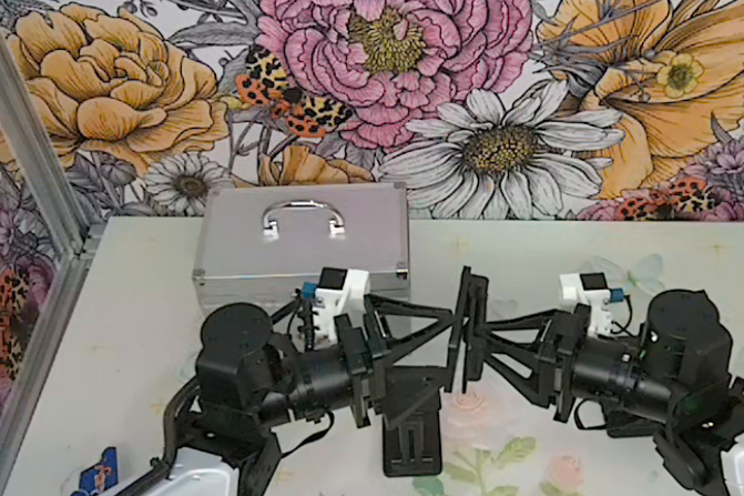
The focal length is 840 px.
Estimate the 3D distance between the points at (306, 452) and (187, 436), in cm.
12.6
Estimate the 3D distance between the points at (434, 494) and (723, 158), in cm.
63.0
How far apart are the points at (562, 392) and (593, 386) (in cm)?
2.9
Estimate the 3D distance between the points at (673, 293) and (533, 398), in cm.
16.3
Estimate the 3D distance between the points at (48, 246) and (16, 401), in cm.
24.3
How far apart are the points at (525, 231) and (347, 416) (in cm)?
42.5
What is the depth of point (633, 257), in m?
1.210
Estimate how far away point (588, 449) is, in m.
1.010
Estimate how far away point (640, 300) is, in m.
1.167
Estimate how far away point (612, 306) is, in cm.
82.2
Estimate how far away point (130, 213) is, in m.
1.266
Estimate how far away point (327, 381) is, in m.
0.728
